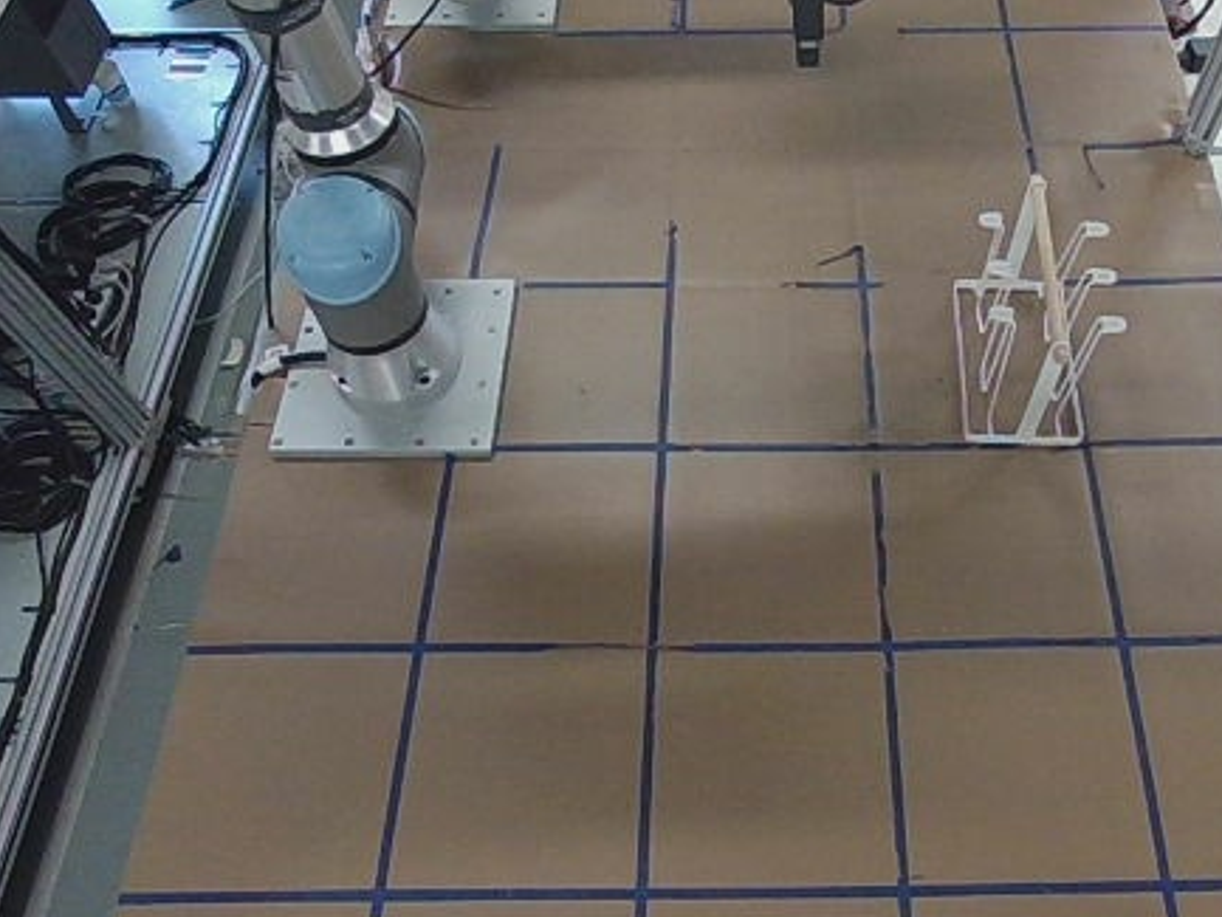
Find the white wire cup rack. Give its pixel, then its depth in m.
(1028, 337), 1.234 m
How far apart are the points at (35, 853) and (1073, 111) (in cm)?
202.8
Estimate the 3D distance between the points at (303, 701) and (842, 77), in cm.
109.1
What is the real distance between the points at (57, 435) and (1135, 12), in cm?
201.2
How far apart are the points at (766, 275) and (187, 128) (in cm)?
184.4
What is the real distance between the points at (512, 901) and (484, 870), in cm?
4.0
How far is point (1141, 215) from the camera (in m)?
1.349
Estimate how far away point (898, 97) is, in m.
1.466
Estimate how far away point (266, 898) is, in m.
0.947
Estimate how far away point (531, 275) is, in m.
1.308
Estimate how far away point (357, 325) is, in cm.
108.3
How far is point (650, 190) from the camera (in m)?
1.387
